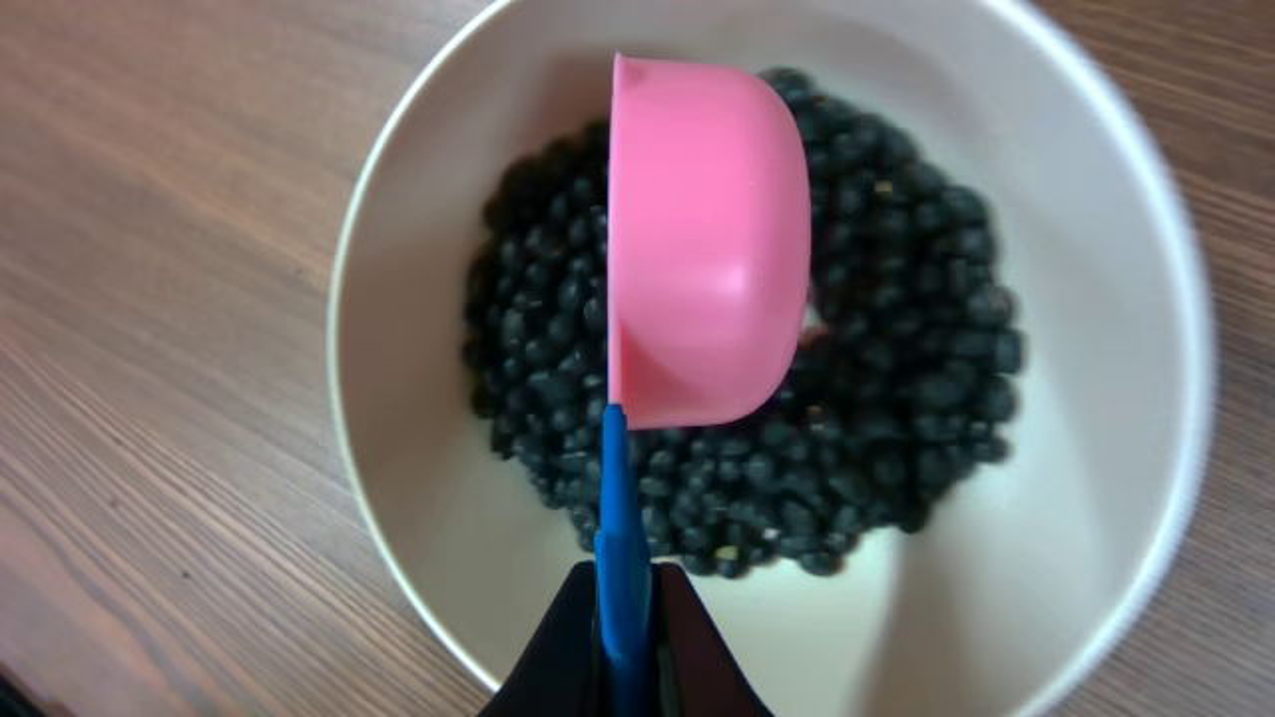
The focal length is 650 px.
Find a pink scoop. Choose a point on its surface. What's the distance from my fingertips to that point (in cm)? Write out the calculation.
Where the fingertips would meet: pixel (629, 594), depth ≈ 9.5 cm
Pink scoop: pixel (710, 186), depth ≈ 11.3 cm
Forward = object depth − fingertip depth = 11.3 − 9.5 = 1.8 cm
Right of the fingertips ≈ 1.4 cm
Down from the fingertips ≈ -6.5 cm
Straight-line distance = √(forward² + right² + down²) = √(1.8² + 1.4² + (-6.5)²) = 6.9 cm
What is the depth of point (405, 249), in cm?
16.1
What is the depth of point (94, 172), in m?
0.33
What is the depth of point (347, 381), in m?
0.16
